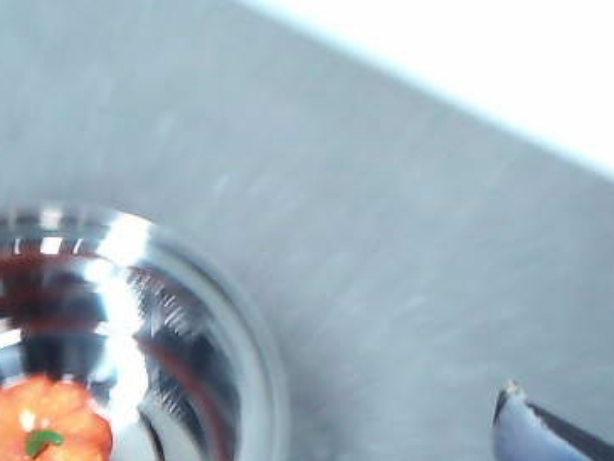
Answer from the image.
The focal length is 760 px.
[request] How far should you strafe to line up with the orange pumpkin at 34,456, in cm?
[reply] 9.2 centimetres to the left
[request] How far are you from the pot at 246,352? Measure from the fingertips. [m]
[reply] approximately 0.245 metres
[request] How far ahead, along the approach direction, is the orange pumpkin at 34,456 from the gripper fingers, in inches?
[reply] approximately 7.3 inches
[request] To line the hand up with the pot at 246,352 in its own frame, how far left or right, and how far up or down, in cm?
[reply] 0.8 centimetres to the right; 10.6 centimetres down
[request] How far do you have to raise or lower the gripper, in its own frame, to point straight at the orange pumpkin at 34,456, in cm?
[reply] 14.2 centimetres down
